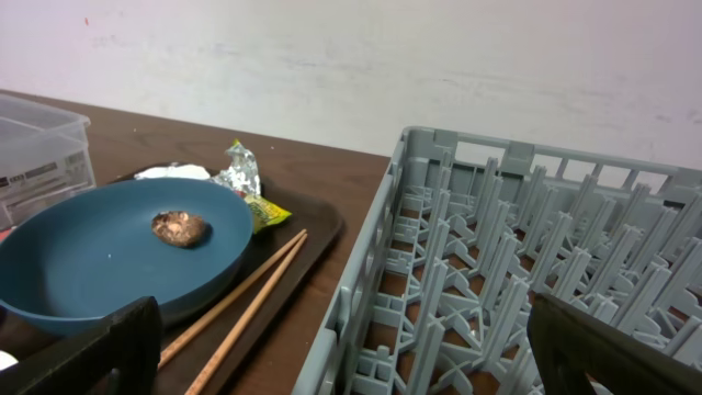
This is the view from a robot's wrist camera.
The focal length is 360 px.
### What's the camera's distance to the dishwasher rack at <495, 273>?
0.291 m.

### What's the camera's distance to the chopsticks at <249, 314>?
0.297 m.

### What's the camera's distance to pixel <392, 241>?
0.386 m.

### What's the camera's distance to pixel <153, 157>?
0.556 m.

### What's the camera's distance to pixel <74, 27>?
0.675 m.

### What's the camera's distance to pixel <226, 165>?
0.549 m.

